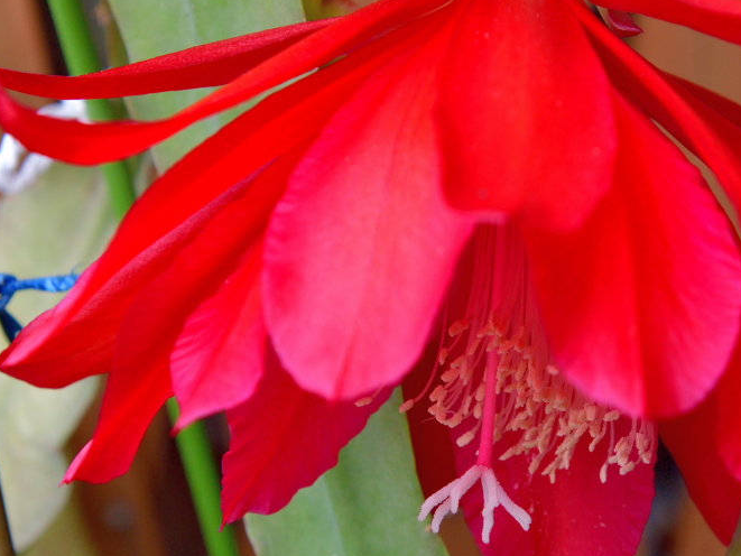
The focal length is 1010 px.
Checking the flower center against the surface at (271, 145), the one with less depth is the surface at (271, 145).
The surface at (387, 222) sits 105mm from the camera.
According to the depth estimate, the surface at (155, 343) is 120mm from the camera.
